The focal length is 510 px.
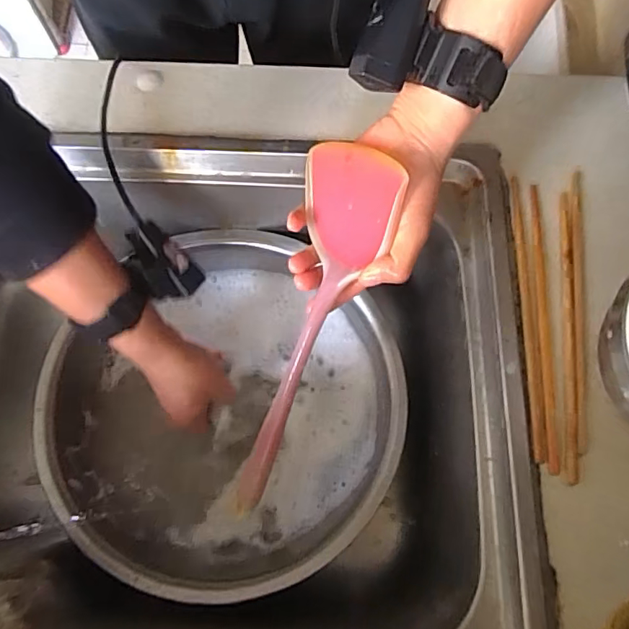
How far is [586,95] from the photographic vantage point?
47.6cm

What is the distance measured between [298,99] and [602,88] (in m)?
0.285

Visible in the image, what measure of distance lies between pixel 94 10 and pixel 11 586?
0.514 meters

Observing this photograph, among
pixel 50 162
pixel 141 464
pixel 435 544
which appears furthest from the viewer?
pixel 141 464

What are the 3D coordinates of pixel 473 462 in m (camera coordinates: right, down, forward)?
(0.122, 0.114, 0.390)

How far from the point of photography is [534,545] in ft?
1.132

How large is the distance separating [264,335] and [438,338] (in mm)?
184

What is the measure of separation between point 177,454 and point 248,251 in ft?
0.804

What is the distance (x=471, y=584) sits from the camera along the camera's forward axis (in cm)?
36.3

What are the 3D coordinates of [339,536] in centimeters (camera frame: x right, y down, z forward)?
(2.2, 19.3, 44.1)

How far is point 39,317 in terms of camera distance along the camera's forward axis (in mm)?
631

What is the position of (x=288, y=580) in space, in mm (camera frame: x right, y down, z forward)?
(-22, 225, 429)

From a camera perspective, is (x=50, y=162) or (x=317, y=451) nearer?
(x=50, y=162)

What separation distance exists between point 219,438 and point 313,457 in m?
0.101

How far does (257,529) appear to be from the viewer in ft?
1.658

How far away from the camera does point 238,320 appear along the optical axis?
55.8cm

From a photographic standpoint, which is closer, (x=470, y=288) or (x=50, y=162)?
(x=50, y=162)

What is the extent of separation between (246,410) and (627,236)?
0.376m

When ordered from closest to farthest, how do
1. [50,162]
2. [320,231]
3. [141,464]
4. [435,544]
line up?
1. [50,162]
2. [320,231]
3. [435,544]
4. [141,464]

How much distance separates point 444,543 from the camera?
0.420 m

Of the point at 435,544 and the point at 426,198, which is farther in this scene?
the point at 435,544

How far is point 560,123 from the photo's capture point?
1.534 feet

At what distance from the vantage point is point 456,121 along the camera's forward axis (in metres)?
0.339
